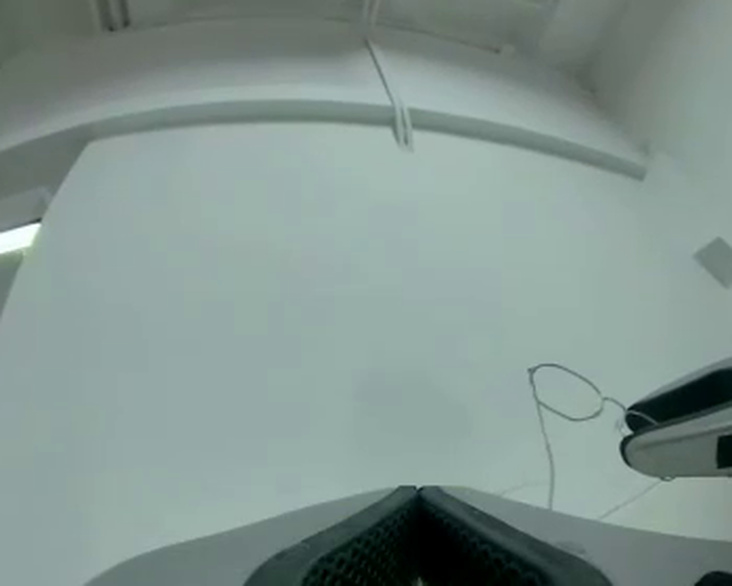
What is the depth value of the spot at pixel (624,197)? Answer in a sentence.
Relative to the camera, the spot at pixel (624,197) sits at a depth of 998 millimeters.
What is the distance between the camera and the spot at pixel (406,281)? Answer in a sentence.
The spot at pixel (406,281) is at a depth of 640 millimeters.
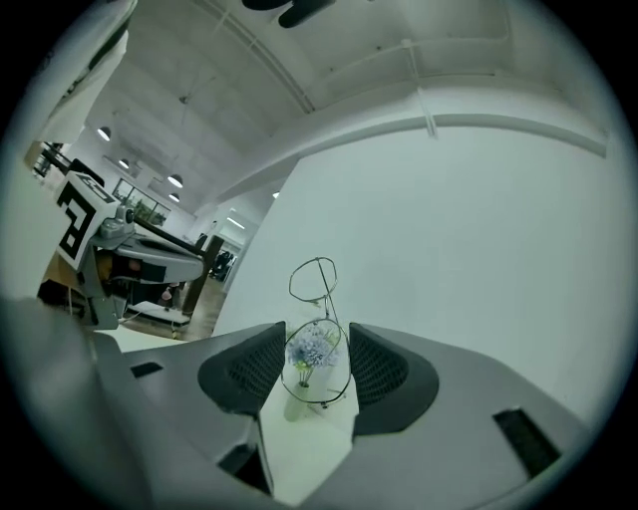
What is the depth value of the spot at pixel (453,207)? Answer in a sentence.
Relative to the camera, the spot at pixel (453,207) sits at a depth of 382 millimeters.
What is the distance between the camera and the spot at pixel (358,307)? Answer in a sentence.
The spot at pixel (358,307) is at a depth of 436 millimeters.
